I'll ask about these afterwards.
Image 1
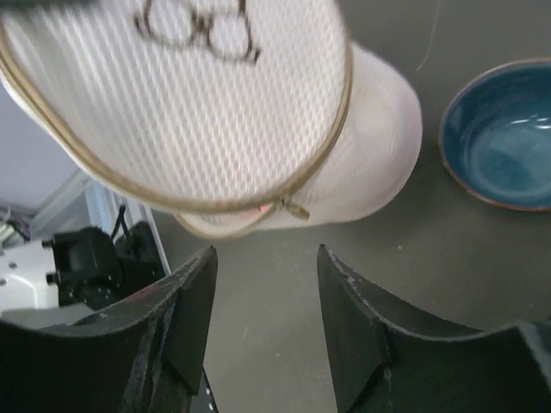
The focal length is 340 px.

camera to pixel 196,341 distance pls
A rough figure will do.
Roughly 4 inches.
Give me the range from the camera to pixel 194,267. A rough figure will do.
Roughly 5 inches.
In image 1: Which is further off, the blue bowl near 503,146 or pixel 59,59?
The blue bowl near 503,146.
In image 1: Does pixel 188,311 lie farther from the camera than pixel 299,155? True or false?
False.
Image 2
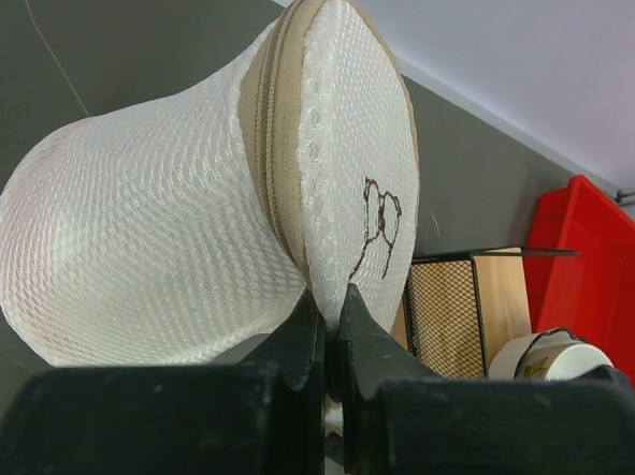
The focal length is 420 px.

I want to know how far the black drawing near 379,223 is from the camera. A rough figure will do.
Roughly 6 inches.
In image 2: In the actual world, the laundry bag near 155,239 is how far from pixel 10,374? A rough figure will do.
Roughly 13 inches.
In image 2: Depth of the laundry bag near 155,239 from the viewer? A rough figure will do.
Roughly 6 inches.
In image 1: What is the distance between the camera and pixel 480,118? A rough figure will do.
Roughly 13 inches.
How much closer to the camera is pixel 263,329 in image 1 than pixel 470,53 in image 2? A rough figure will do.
7 inches.
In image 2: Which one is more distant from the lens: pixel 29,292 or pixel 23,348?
Pixel 23,348.
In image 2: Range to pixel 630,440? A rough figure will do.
Roughly 1 inch.
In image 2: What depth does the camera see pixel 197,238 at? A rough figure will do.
Roughly 6 inches.
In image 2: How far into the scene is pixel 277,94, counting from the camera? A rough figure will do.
Roughly 5 inches.
